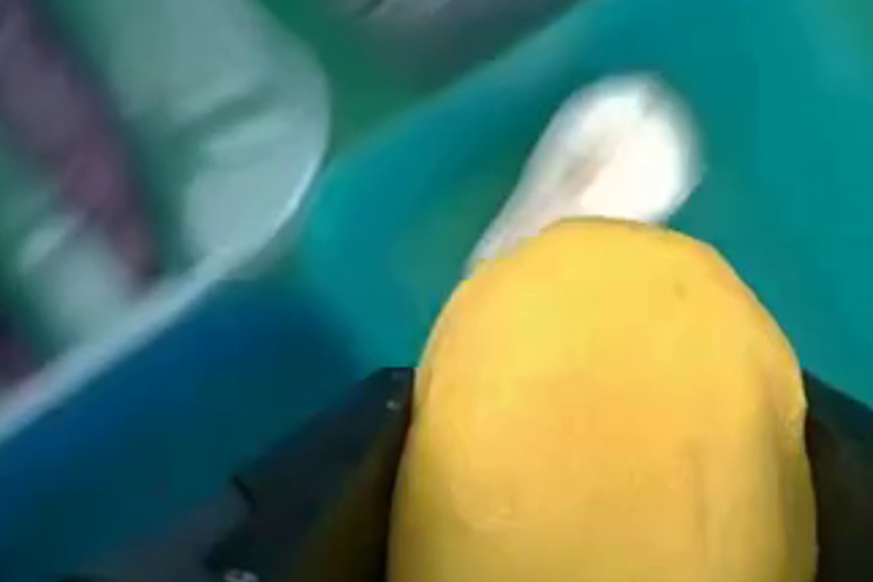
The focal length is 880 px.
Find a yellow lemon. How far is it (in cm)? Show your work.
Location: (602, 550)
Edge pixels: (401, 478), (809, 478)
Size in the image = 809 − 401 = 408 px
Real size ≈ 3.9 cm
Distance = focal length × real size ÷ size in the image = 880 × 3.9 ÷ 408 = 8.4 cm
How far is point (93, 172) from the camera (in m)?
0.222
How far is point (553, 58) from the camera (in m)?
0.255
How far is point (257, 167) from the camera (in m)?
0.250
